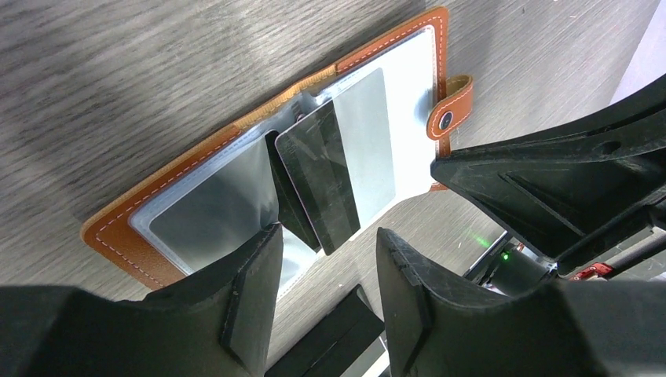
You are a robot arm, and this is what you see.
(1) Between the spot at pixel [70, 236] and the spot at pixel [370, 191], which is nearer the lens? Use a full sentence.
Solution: The spot at pixel [370, 191] and the spot at pixel [70, 236] differ in depth, and the closer of them is the spot at pixel [70, 236].
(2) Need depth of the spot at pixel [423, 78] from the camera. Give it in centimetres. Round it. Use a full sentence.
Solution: In this image, the depth of the spot at pixel [423, 78] is roughly 16 cm.
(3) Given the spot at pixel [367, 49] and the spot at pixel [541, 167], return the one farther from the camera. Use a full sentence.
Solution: Depth comparison of the spot at pixel [367, 49] and the spot at pixel [541, 167]: the farther is the spot at pixel [541, 167].
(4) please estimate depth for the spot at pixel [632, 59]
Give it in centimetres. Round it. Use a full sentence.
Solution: The estimated depth of the spot at pixel [632, 59] from the camera is 45 cm.
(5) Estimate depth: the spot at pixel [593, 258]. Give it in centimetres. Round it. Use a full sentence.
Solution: The spot at pixel [593, 258] sits 16 cm from the camera.
